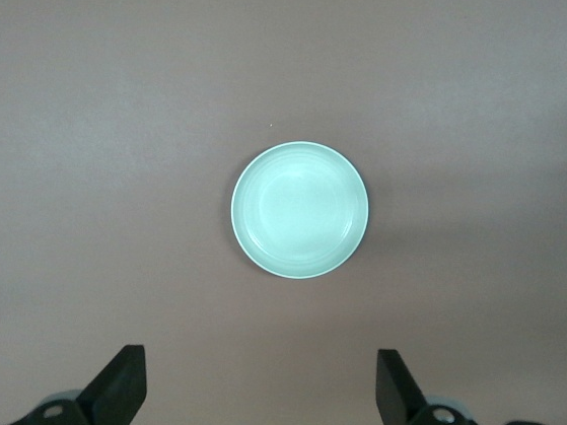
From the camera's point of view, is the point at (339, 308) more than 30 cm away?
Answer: Yes
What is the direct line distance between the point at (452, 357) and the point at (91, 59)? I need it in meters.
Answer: Just about 0.642 m.
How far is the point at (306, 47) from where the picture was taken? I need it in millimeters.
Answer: It's about 509 mm away.
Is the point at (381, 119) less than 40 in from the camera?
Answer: Yes
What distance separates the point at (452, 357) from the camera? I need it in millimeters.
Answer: Looks like 559 mm.
